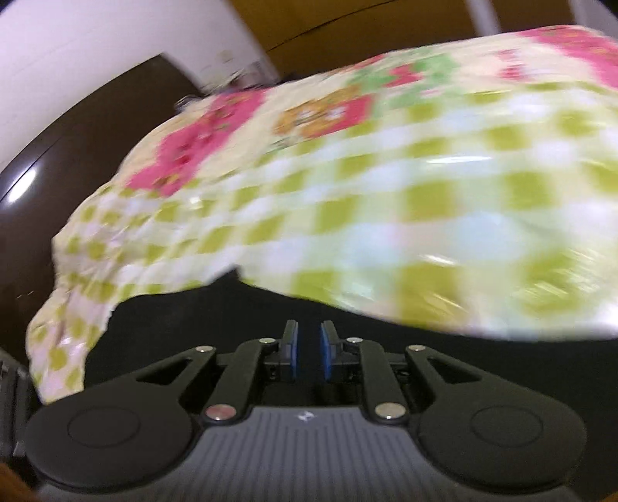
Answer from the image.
Say which is more distant from the camera: the spot at pixel (253, 52) or the spot at pixel (493, 193). Answer: spot at pixel (253, 52)
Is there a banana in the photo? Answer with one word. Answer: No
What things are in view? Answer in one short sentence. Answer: A black gripper with two blue-edged fingers, a dark cloth, a shiny checked and floral sheet, and some dark brown panels are in view.
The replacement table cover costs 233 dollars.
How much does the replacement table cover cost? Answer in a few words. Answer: 233 dollars
between the spot at pixel (492, 78) and the spot at pixel (209, 142) which is further from camera Answer: spot at pixel (209, 142)
Is the dark panel located at (77, 147) nearer than 38 cm to the camera or not? Answer yes or no. Answer: No.
Which is the far one, the spot at pixel (230, 53) or the spot at pixel (136, 279)? Answer: spot at pixel (230, 53)
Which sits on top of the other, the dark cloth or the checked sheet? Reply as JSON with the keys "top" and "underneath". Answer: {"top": "dark cloth", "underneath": "checked sheet"}
